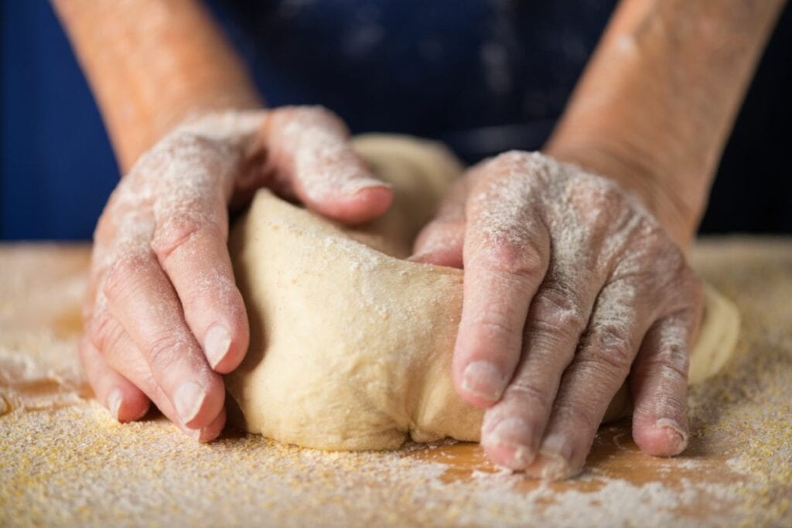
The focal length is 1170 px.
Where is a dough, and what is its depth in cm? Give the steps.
Pixel: (372, 318)
Opposite edges: (250, 314), (732, 337)
Size in the image = √((732 − 250)² + (337 − 314)²) = 483 px
True size ≈ 19.0 cm
Distance from the camera = focal length × true size ÷ size in the image = 1170 × 19.0 ÷ 483 = 46.0 cm
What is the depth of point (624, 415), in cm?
48.6
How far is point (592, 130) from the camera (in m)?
0.603
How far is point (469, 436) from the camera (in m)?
0.460
